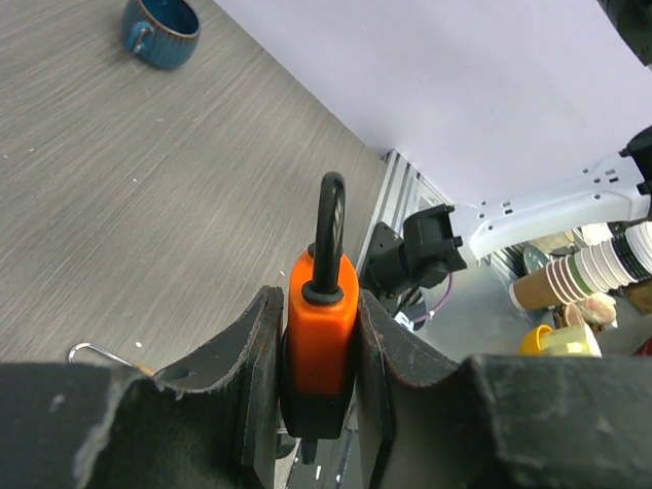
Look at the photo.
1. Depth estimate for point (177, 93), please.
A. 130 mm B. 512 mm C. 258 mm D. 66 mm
B. 512 mm
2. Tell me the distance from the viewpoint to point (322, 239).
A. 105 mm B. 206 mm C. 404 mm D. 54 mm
A. 105 mm
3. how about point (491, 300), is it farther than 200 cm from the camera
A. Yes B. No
B. No
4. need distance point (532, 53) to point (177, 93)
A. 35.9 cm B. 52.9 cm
B. 52.9 cm
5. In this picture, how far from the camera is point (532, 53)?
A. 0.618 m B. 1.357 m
A. 0.618 m
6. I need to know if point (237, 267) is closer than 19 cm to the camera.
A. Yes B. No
B. No
